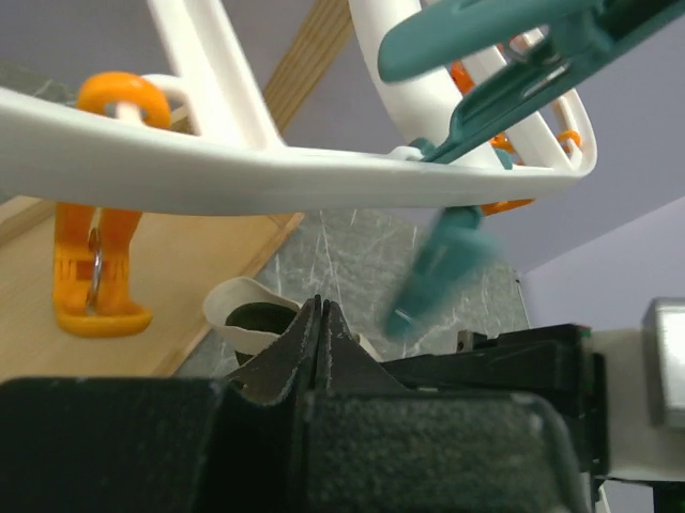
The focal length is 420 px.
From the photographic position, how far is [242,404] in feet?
0.136

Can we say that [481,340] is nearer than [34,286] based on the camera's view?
Yes

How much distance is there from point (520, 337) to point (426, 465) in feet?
0.648

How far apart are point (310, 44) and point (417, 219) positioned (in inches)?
19.51

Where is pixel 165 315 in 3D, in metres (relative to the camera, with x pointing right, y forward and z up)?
(-0.209, 0.498, -0.068)

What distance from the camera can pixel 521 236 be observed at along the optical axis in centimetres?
93.9

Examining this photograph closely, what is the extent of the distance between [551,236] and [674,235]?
0.725ft

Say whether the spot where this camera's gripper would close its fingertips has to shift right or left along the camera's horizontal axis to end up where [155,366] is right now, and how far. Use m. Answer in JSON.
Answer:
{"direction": "left", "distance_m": 0.201}

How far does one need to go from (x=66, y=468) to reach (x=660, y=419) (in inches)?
6.93

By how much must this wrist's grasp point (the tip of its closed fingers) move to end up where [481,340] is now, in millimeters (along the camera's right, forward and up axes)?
(93, 110, -33)

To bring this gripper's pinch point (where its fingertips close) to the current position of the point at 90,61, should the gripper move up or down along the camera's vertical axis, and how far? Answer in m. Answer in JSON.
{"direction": "up", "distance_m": 0.281}

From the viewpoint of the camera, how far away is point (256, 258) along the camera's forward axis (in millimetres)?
558

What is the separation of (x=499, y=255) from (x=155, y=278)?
0.787 m

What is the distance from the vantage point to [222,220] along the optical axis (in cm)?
60.7

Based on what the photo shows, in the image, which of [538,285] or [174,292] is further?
[538,285]

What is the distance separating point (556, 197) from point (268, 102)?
60.7 cm

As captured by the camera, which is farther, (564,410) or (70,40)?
(70,40)

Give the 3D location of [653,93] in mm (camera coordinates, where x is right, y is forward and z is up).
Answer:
(467, 619, 248)

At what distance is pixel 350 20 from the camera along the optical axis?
417mm

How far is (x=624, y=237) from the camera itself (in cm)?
90.0

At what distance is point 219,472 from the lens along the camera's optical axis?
0.128 feet

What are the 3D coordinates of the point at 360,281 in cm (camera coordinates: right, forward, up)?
(3.3, 71.9, -3.8)

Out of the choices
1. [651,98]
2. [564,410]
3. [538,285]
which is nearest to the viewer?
[564,410]

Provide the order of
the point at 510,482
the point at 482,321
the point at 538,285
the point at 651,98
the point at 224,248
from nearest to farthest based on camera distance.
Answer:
the point at 510,482, the point at 224,248, the point at 651,98, the point at 482,321, the point at 538,285

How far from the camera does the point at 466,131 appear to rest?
13.4 cm

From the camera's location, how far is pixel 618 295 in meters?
0.876

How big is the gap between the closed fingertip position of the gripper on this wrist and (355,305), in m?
0.544
